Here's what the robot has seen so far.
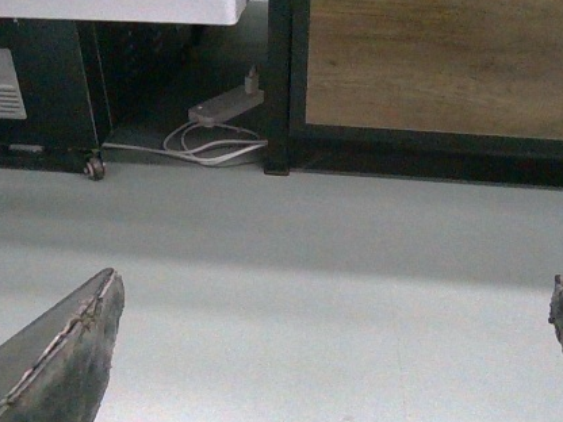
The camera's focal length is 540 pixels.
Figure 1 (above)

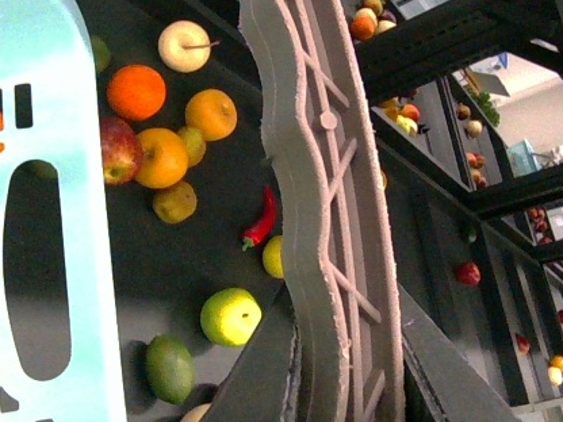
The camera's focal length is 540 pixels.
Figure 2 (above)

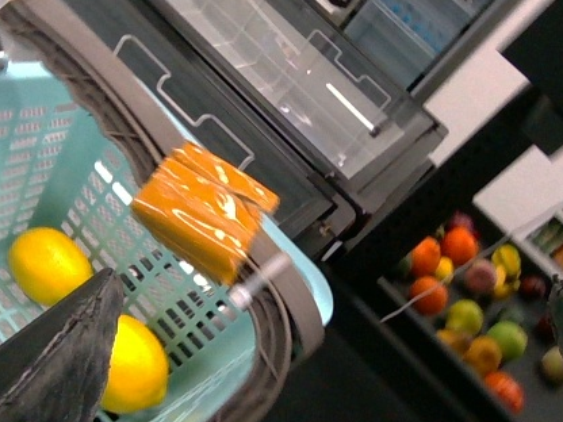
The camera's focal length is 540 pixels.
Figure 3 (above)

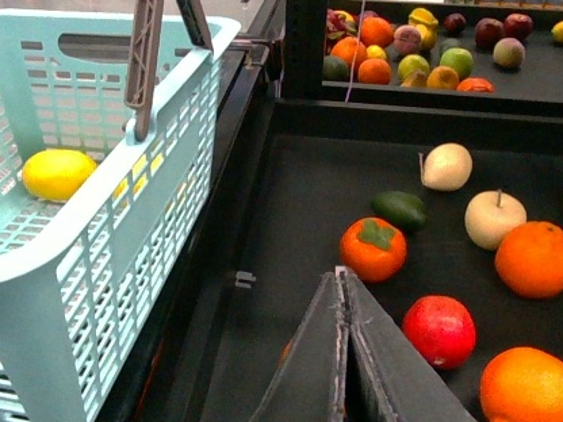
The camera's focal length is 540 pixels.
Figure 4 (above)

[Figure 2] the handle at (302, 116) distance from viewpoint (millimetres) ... 80
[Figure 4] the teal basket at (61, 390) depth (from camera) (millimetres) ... 299
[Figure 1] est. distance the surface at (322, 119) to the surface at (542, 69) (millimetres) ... 395
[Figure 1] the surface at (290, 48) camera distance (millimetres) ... 938
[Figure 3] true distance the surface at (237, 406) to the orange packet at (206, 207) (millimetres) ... 73
